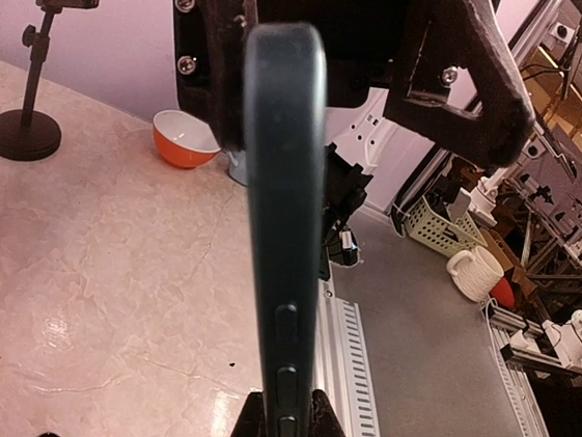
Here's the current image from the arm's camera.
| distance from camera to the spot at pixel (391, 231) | 30.2 in |
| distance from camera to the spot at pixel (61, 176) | 15.8 in |
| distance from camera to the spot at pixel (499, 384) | 21.4 in |
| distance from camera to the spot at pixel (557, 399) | 25.0 in |
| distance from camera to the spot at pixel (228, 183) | 23.3 in |
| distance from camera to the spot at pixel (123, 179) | 18.2 in |
